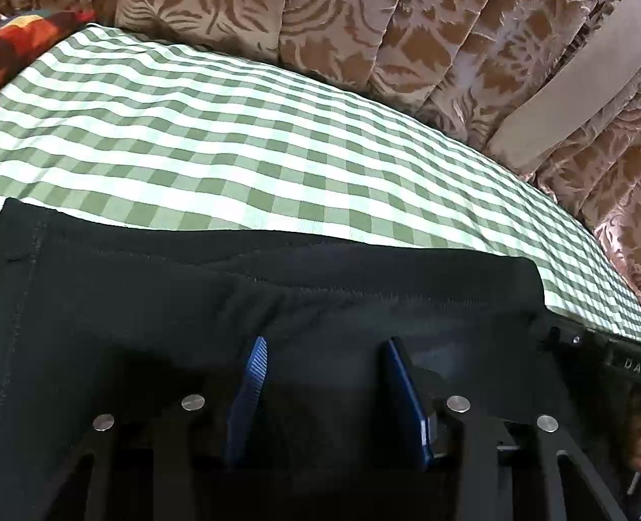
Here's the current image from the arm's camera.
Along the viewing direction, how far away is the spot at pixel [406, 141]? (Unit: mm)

282

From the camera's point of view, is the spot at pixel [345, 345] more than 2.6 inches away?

yes

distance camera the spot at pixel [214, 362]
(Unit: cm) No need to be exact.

10

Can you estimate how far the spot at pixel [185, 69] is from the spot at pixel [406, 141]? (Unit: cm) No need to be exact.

23

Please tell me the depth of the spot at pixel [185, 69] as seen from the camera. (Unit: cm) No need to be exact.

24

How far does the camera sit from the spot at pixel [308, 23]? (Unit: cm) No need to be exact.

26

